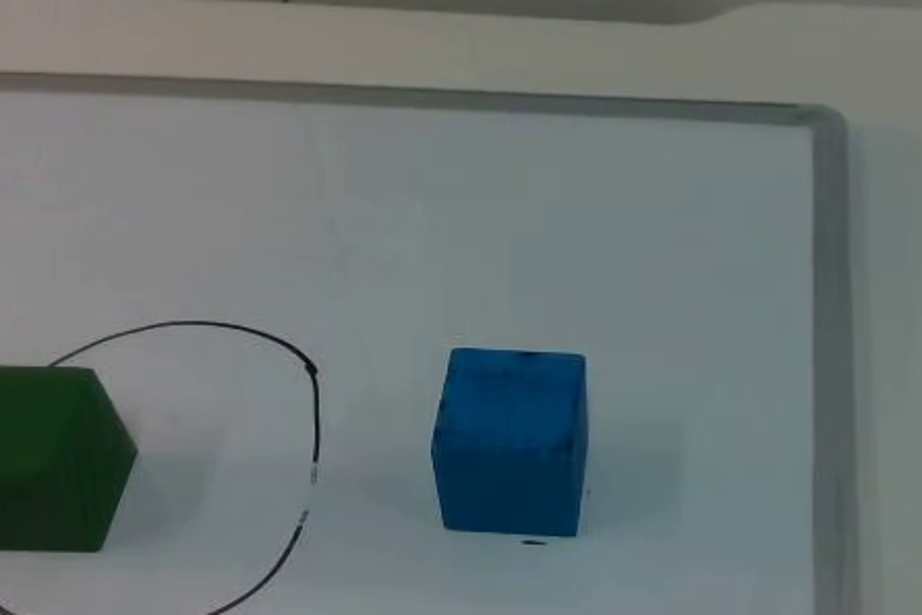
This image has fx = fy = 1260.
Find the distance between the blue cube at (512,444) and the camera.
43.1 cm
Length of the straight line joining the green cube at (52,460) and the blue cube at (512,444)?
15.6 cm
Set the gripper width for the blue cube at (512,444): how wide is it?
5.4 cm
